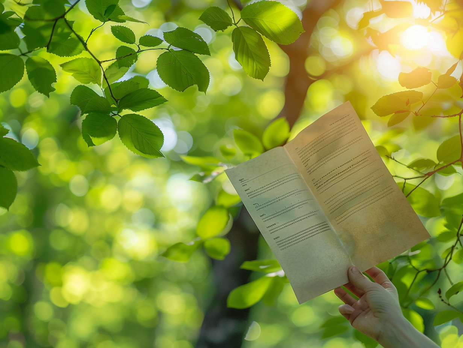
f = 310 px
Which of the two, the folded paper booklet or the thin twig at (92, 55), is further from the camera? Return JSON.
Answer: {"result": "folded paper booklet"}
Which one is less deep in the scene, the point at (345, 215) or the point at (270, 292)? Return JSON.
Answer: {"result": "point at (345, 215)"}
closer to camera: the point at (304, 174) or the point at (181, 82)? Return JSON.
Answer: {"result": "point at (181, 82)"}
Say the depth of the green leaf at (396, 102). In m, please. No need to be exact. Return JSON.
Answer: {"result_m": 0.45}
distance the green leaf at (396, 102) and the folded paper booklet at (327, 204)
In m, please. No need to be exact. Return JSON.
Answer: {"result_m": 0.19}
